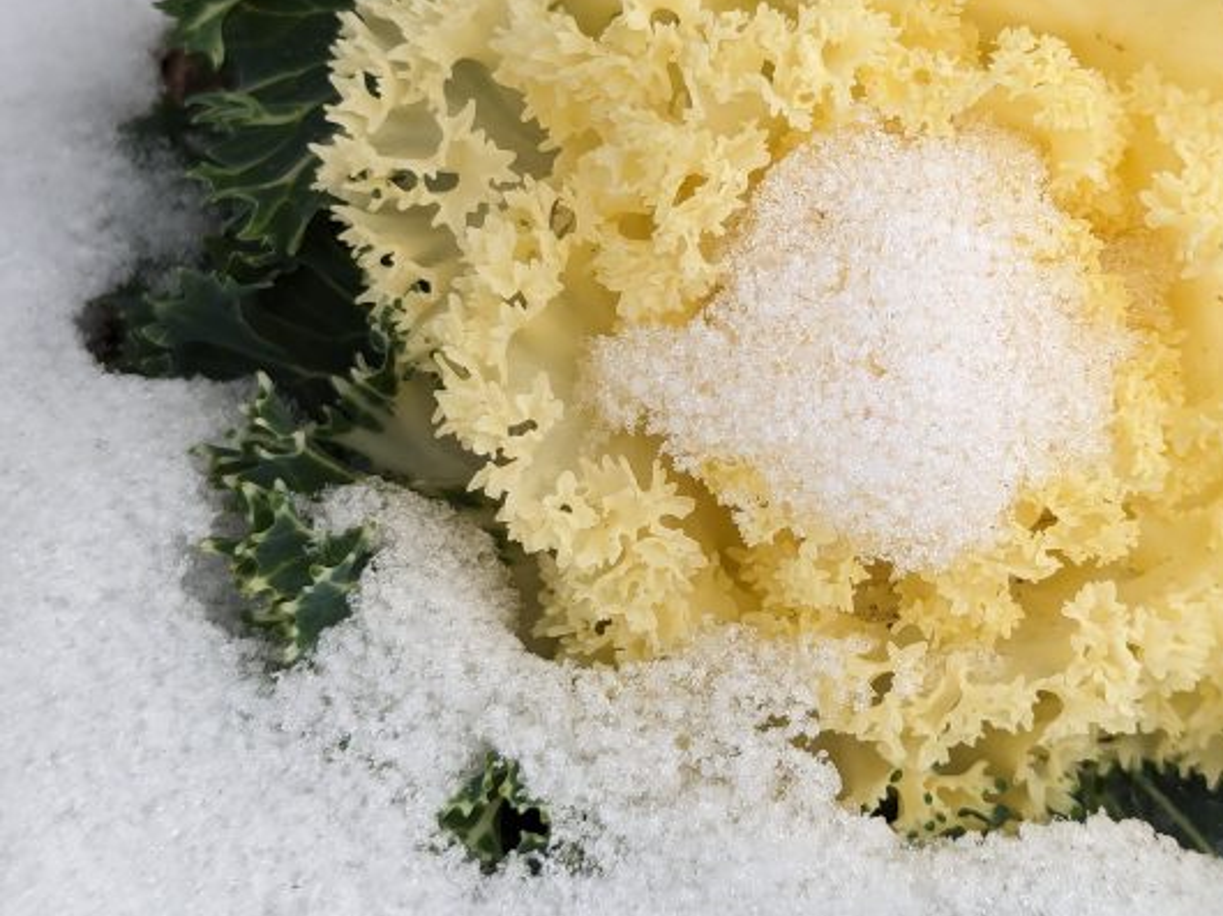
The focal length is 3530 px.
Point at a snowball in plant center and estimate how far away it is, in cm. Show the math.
Location: (882, 347)
Opposite edges: (605, 411), (1090, 294)
Span in pixels = √((1090 - 605)² + (411 - 294)²) = 499 px
Actual span ≈ 7.6 cm
Distance = focal length · actual span / span in pixels = 3530 · 7.6 / 499 = 53.8 cm
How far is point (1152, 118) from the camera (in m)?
0.549
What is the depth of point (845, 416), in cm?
53.7
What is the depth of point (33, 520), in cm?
58.0
